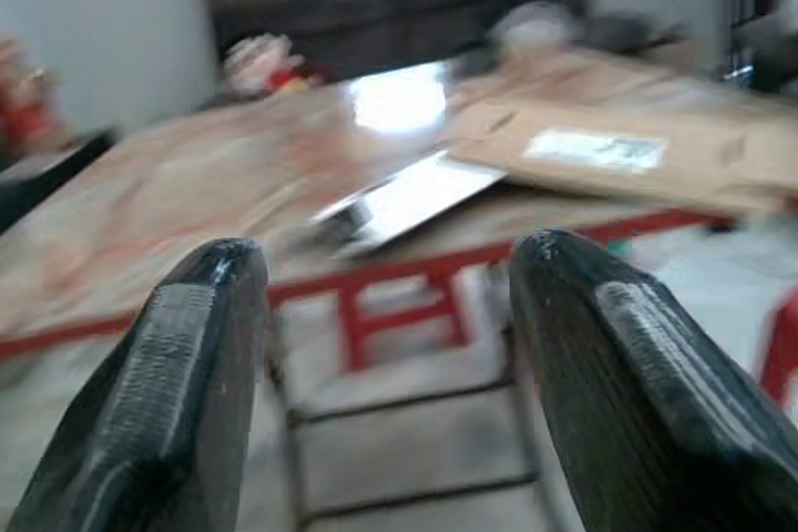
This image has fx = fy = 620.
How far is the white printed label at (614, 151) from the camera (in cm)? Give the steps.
Physical span ≈ 10.3 cm
Edge pixels: (531, 143), (662, 157)
Span in the image = sqrt((662 - 531)^2 + (157 - 143)^2) = 132 px
Depth = focal length * physical span / span in the image = 620 * 10.3 / 132 = 48.4 cm
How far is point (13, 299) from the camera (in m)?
0.537
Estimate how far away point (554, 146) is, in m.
0.531
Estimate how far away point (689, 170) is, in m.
0.473
